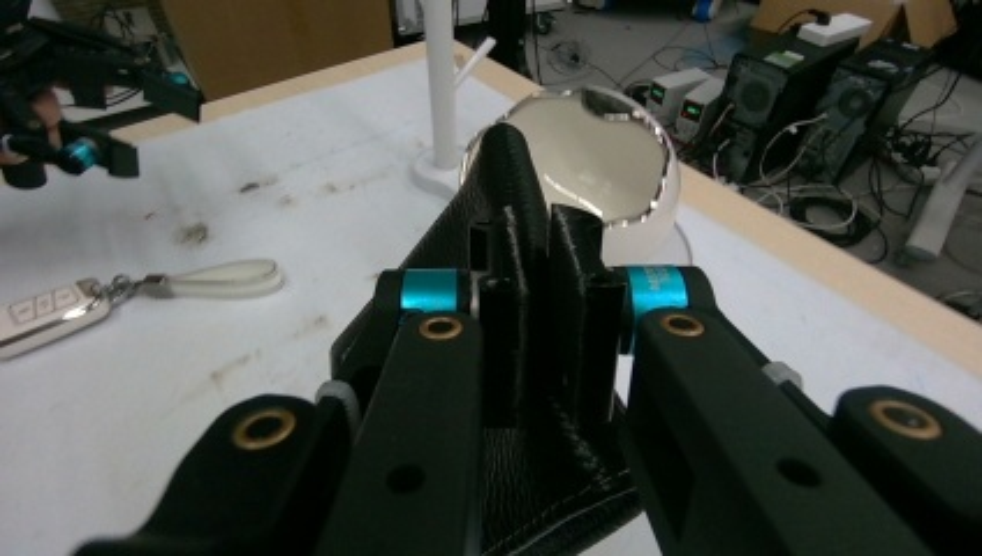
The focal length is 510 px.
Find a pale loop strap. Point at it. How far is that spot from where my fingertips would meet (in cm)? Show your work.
Where the fingertips would meet: pixel (530, 306), depth ≈ 11.2 cm
Pale loop strap: pixel (244, 279), depth ≈ 34.3 cm
Forward = object depth - fingertip depth = 34.3 - 11.2 = 23.1 cm
Right of the fingertips ≈ -17.7 cm
Down from the fingertips ≈ -0.5 cm
Distance = √(forward² + right² + down²) = √(23.1² + (-17.7)² + (-0.5)²) = 29.1 cm
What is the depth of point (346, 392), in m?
0.073
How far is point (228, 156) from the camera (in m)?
0.471
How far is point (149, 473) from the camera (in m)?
0.261
